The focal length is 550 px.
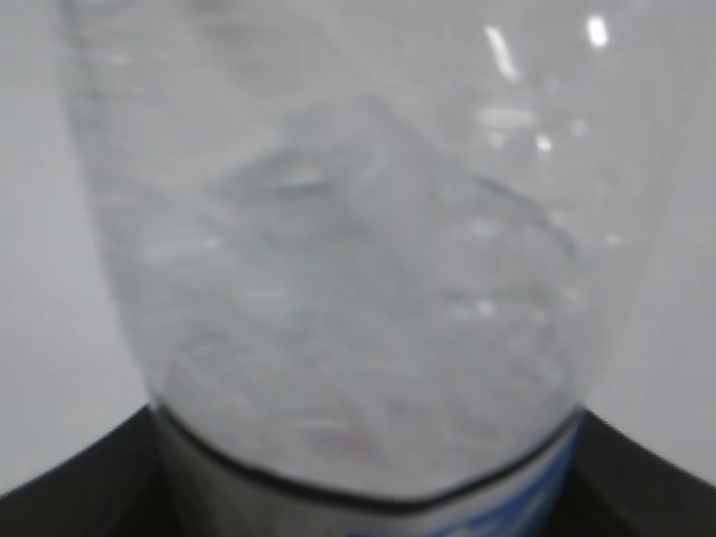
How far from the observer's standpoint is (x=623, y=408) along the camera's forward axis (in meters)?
0.330

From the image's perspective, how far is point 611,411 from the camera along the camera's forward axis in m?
0.332

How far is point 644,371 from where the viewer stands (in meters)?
0.330

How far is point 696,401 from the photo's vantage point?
1.032ft

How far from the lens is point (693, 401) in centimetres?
31.5

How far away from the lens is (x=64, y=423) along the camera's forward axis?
0.344m

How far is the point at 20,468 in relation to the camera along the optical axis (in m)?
0.341

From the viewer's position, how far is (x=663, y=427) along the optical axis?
0.319m

